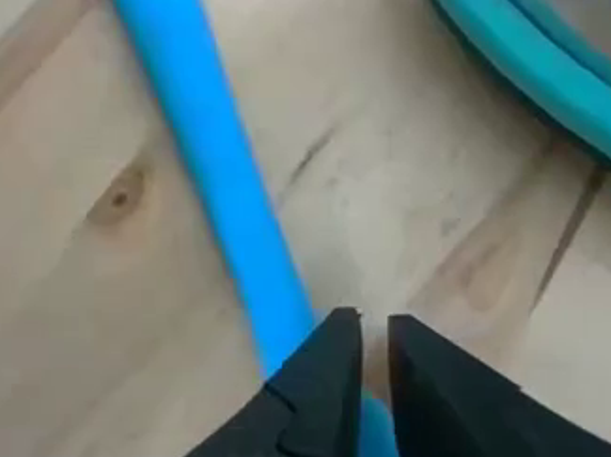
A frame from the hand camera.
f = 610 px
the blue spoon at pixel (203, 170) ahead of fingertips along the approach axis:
30 millimeters
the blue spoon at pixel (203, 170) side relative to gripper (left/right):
left
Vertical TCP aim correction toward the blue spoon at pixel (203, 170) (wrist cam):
up
